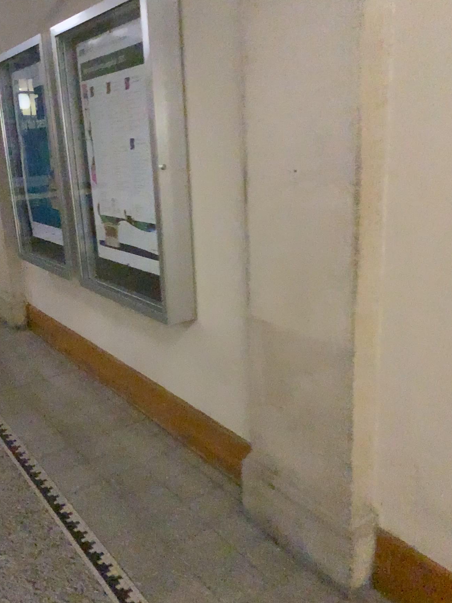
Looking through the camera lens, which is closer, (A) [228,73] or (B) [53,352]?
(A) [228,73]

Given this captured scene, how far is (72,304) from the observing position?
412 cm

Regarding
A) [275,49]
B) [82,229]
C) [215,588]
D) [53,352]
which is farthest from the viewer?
[53,352]

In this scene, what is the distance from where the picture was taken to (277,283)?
1988 millimetres

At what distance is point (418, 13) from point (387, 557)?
1.72m

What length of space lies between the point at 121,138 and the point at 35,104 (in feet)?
4.30

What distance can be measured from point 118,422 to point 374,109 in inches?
92.1

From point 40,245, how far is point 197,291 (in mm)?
2075

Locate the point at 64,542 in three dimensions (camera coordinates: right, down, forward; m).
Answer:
(-0.66, 0.98, 2.25)

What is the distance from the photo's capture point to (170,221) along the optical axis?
2503 millimetres

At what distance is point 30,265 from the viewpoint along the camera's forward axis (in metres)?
4.64

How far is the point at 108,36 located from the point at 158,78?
684mm

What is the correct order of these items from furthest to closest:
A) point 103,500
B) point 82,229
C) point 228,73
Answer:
1. point 82,229
2. point 103,500
3. point 228,73

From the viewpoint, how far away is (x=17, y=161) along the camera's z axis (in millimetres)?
4275

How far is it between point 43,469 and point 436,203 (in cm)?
221

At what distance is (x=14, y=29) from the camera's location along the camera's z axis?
4.04 meters

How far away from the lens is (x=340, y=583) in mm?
2008

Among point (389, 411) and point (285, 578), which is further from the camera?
point (285, 578)

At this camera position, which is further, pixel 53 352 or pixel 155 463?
pixel 53 352

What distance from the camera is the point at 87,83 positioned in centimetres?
299

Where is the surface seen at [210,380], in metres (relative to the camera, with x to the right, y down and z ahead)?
(-0.08, 0.39, 2.73)

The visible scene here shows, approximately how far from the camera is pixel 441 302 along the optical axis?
1.61 metres

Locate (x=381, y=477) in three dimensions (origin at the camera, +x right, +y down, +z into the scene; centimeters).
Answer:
(53, 60, 191)
